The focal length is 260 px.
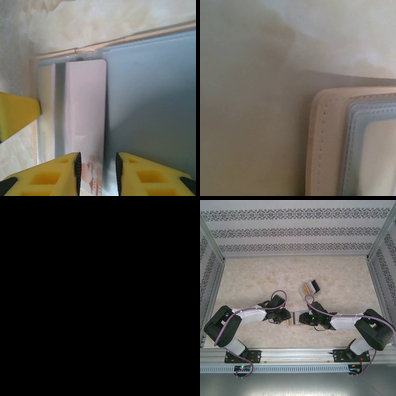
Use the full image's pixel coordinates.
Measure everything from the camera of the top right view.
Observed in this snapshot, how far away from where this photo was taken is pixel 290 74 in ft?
0.25

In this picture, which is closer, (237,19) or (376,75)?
(237,19)

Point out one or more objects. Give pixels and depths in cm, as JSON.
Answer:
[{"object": "card holder", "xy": [323, 156], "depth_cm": 8.3}]

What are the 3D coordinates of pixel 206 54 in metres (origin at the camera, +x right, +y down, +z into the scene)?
(-0.022, -0.011, 0.066)

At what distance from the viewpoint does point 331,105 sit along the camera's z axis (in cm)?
8.0

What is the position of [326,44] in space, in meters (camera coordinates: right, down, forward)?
(0.009, -0.016, 0.078)

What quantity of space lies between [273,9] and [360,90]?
0.04m

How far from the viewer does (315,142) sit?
0.08 metres

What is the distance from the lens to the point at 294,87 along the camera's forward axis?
0.08m

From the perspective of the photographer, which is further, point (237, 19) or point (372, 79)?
point (372, 79)

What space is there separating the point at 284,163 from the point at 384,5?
0.06 m

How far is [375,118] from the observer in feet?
0.28

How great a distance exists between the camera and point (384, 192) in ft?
0.32

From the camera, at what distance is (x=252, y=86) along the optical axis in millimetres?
73

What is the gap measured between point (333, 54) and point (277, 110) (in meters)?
0.02

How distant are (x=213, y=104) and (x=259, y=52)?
0.060 ft

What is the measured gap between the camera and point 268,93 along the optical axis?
7.5 centimetres
